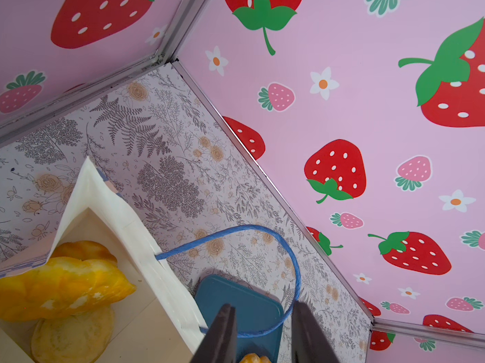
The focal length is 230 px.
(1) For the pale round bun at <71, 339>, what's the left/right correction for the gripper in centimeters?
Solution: left by 25.5 cm
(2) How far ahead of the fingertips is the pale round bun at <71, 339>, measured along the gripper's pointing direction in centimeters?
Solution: 11.6 cm
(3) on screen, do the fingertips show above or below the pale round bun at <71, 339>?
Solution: above
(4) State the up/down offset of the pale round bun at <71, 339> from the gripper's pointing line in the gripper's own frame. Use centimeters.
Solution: down by 21.9 cm
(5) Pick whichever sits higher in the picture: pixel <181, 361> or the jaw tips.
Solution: the jaw tips
